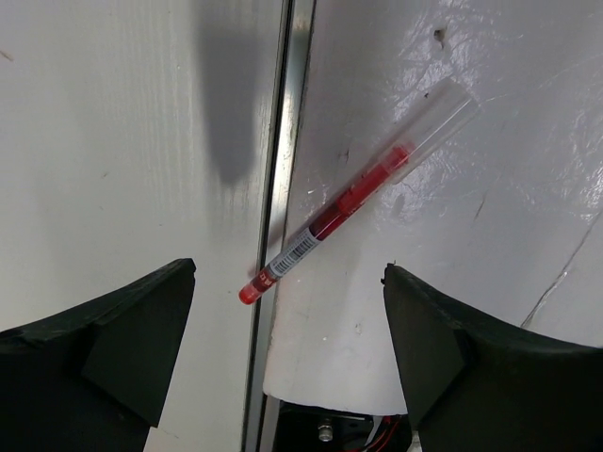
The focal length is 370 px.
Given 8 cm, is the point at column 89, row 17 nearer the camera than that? no
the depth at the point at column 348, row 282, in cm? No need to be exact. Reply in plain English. The depth of the point at column 348, row 282 is 20 cm.
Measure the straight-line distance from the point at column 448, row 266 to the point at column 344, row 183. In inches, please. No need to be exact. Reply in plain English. Taking depth into account, the point at column 448, row 266 and the point at column 344, row 183 are 3 in apart.
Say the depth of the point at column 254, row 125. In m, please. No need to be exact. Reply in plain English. The point at column 254, row 125 is at a depth of 0.16 m.
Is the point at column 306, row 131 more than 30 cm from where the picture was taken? no
